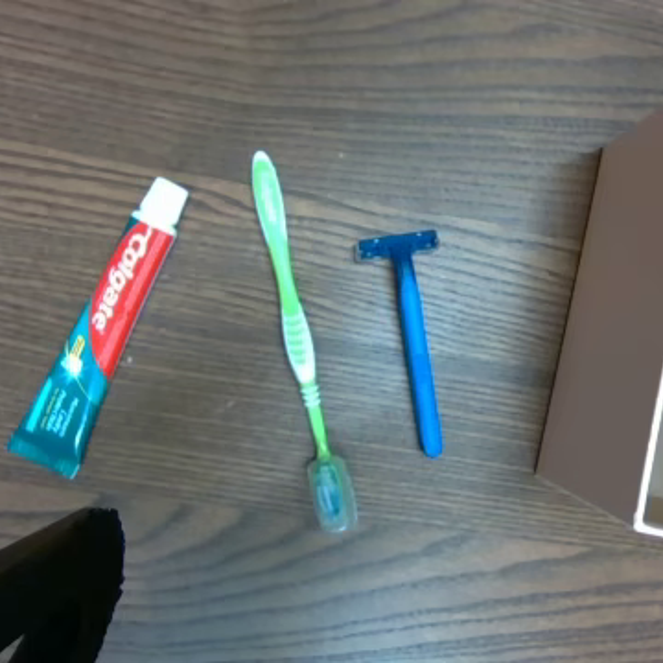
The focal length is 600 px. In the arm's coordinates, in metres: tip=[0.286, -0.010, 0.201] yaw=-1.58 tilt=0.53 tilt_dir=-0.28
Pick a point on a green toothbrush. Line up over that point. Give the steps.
Green toothbrush: pixel (330, 479)
Going straight down, the gripper lands at: (334, 422)
Gap right in the image ≈ -0.003 m
Gap up in the image ≈ -0.025 m
Image right, in the arm's axes = (cos(yaw), sin(yaw)) = (cos(-1.58), sin(-1.58)) = (-0.009, -1.000)
Image up, in the arm's axes = (-sin(yaw), cos(yaw)) = (1.000, -0.009)
Move = gap right × image right + gap up × image up = -0.003 × (-0.009, -1.000) + (-0.025) × (1.000, -0.009) = (-0.025, 0.003) m
New position = tip + move = (0.286, -0.010) + (-0.025, 0.003) = (0.261, -0.007) m
Distance to move = √((-0.025)² + 0.003²) = 0.025 m
Lined up before moving (within 0.02 m)? 0.025 ≥ 0.02, so no
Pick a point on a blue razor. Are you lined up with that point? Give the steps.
Blue razor: pixel (395, 247)
Going straight down, the gripper lands at: (334, 422)
Gap right in the image ≈ 0.028 m
Gap up in the image ≈ 0.087 m
Image right, in the arm's axes = (cos(yaw), sin(yaw)) = (cos(-1.58), sin(-1.58)) = (-0.009, -1.000)
Image up, in the arm's axes = (-sin(yaw), cos(yaw)) = (1.000, -0.009)
Move = gap right × image right + gap up × image up = 0.028 × (-0.009, -1.000) + 0.087 × (1.000, -0.009) = (0.087, -0.029) m
New position = tip + move = (0.286, -0.010) + (0.087, -0.029) = (0.373, -0.039) m
Distance to move = √(0.087² + (-0.029)²) = 0.092 m
Lined up (within 0.02 m)? 0.092 ≥ 0.02, so no
